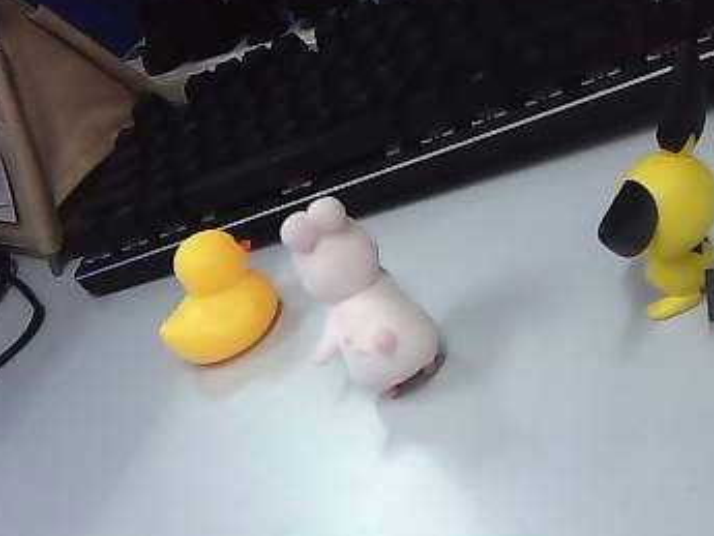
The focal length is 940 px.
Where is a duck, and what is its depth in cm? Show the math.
Position in the image: (216, 296)
Edge pixels: (174, 266), (255, 346)
Apparent span = sqrt((255 - 174)^2 + (346 - 266)^2) = 114 px
Physical span: about 4.5 cm
Distance = focal length * physical span / apparent span = 940 * 4.5 / 114 = 37.1 cm
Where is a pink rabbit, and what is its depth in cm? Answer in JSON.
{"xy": [363, 321], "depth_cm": 30.7}
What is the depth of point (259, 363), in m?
0.375
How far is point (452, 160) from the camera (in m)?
0.398
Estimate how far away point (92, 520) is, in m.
0.343
